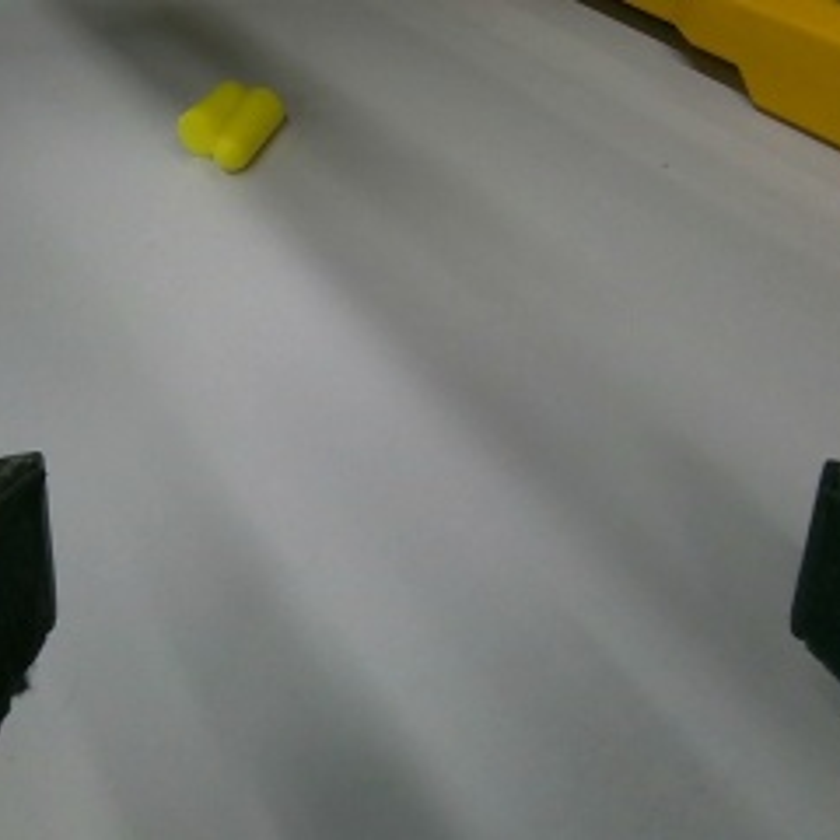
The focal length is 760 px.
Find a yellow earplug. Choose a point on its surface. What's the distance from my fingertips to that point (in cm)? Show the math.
Where the fingertips would meet: at (405, 464), depth ~ 11.2 cm
Yellow earplug: at (229, 124), depth ~ 20.7 cm
Forward = object depth - fingertip depth = 20.7 - 11.2 = 9.5 cm
Right of the fingertips ~ -4.1 cm
Down from the fingertips ~ -8.7 cm
Distance = sqrt(forward**2 + right**2 + down**2) = sqrt(9.5**2 + (-4.1)**2 + (-8.7)**2) = 13.5 cm
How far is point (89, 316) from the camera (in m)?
0.18
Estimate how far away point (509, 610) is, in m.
0.13
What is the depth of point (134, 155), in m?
0.22
